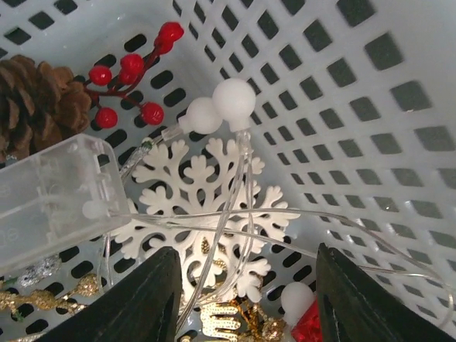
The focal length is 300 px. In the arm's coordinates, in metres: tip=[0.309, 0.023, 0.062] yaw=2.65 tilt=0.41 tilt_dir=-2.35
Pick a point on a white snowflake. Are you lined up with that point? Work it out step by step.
White snowflake: at (202, 193)
Going straight down, the gripper lands at: (239, 224)
Error right in the image ≈ -0.017 m
Error up in the image ≈ 0.013 m
Image right, in the arm's axes = (cos(yaw), sin(yaw)) = (cos(2.65), sin(2.65)) = (-0.882, 0.472)
Image up, in the arm's axes = (-sin(yaw), cos(yaw)) = (-0.472, -0.882)
Move = error right * image right + error up * image up = -0.017 * (-0.882, 0.472) + 0.013 * (-0.472, -0.882) = (0.009, -0.019) m
New position = tip + move = (0.309, 0.023) + (0.009, -0.019) = (0.318, 0.004) m
Length of the move = sqrt(0.009^2 + (-0.019)^2) = 0.021 m
Lined up (within 0.02 m)? 0.021 >= 0.02, so no
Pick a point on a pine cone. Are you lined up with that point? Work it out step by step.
Pine cone: at (45, 106)
Going straight down, the gripper lands at: (239, 224)
Error right in the image ≈ -0.070 m
Error up in the image ≈ 0.050 m
Image right, in the arm's axes = (cos(yaw), sin(yaw)) = (cos(2.65), sin(2.65)) = (-0.882, 0.472)
Image up, in the arm's axes = (-sin(yaw), cos(yaw)) = (-0.472, -0.882)
Move = error right * image right + error up * image up = -0.070 * (-0.882, 0.472) + 0.050 * (-0.472, -0.882) = (0.038, -0.077) m
New position = tip + move = (0.309, 0.023) + (0.038, -0.077) = (0.347, -0.054) m
Length of the move = sqrt(0.038^2 + (-0.077)^2) = 0.086 m
Lined up (within 0.02 m)? 0.086 >= 0.02, so no
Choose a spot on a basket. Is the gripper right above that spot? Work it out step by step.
Basket: at (368, 66)
Going straight down, the gripper lands at: (239, 224)
Error right in the image ≈ 0.020 m
Error up in the image ≈ 0.054 m
Image right, in the arm's axes = (cos(yaw), sin(yaw)) = (cos(2.65), sin(2.65)) = (-0.882, 0.472)
Image up, in the arm's axes = (-sin(yaw), cos(yaw)) = (-0.472, -0.882)
Move = error right * image right + error up * image up = 0.020 * (-0.882, 0.472) + 0.054 * (-0.472, -0.882) = (-0.043, -0.038) m
New position = tip + move = (0.309, 0.023) + (-0.043, -0.038) = (0.266, -0.015) m
Length of the move = sqrt((-0.043)^2 + (-0.038)^2) = 0.057 m
Lined up (within 0.02 m)? 0.057 >= 0.02, so no
